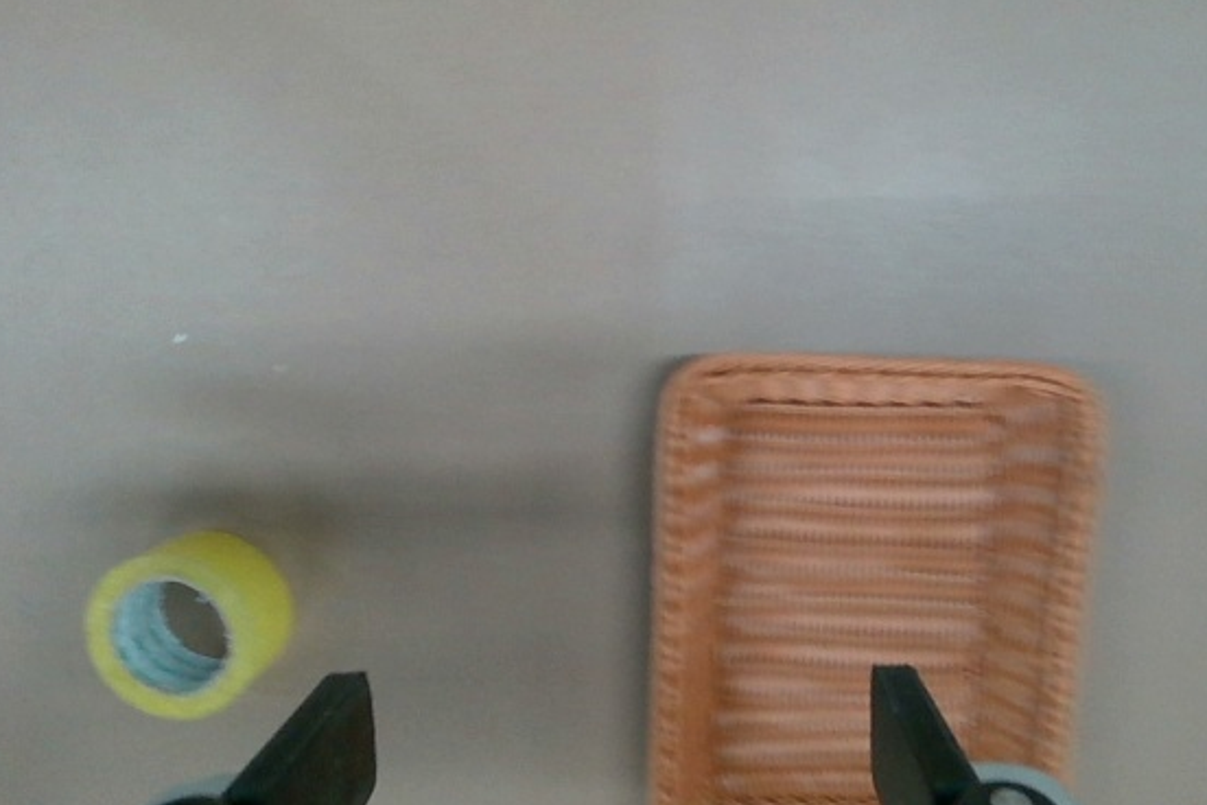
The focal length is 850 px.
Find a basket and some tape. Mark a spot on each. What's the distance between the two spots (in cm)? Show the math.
Basket: at (860, 512), depth: about 53.9 cm
Tape: at (189, 617), depth: about 57.0 cm
Gap across the image: about 45.5 cm
Depth gap = 57.0 - 53.9 = 3.1 cm
Distance = sqrt(gap across the image^2 + depth gap^2) = sqrt(45.5^2 + 3.1^2) = 45.6 cm
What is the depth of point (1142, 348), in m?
0.52
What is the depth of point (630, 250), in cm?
52.7
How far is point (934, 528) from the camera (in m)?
0.54
